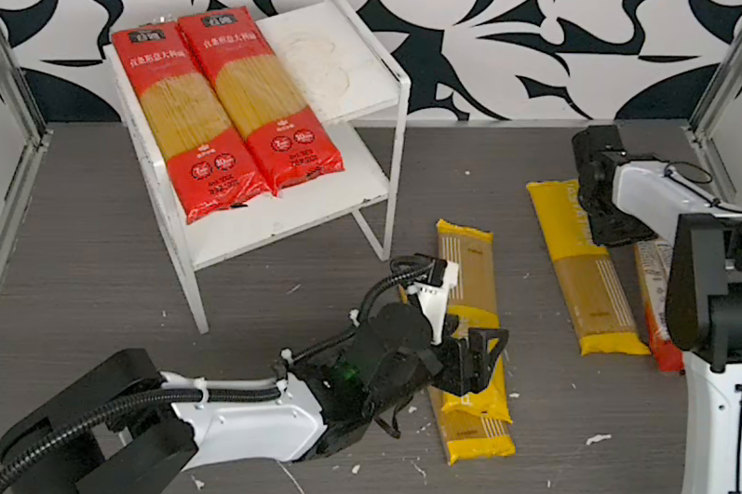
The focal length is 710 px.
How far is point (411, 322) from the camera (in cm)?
67.0
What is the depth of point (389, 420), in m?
0.751
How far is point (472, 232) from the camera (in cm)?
107.9
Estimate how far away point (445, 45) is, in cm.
117.2
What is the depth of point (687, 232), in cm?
63.5
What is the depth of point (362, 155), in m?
0.981
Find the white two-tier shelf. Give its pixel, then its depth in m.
(357, 85), 0.816 m
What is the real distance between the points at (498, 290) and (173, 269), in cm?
45.7
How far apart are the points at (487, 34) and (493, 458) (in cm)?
65.7
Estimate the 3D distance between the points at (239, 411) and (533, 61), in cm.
85.5
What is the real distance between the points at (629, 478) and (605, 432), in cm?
5.9
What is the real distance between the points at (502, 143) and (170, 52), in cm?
67.5
